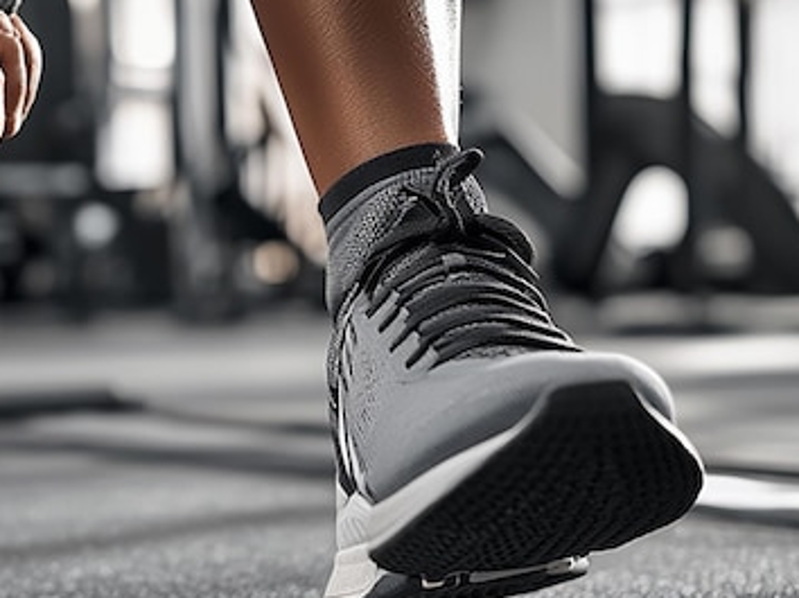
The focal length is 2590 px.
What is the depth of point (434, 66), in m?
1.247
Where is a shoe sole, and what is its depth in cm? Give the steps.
Position in the image: (520, 506)
Opposite edges: (326, 592), (682, 438)
Size in pixels = √((682 - 326)² + (592 - 438)²) = 388 px
True size ≈ 16.8 cm
Depth = focal length · true size / size in pixels = 2590 · 16.8 / 388 = 112.1 cm
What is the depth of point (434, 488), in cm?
111.5
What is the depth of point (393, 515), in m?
1.143
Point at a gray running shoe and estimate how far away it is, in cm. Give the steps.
Position in the image: (475, 414)
Opposite edges: (389, 183), (542, 585)
Size in pixels = √((542 - 389)² + (585 - 183)²) = 430 px
True size ≈ 19.2 cm
Depth = focal length · true size / size in pixels = 2590 · 19.2 / 430 = 115.6 cm
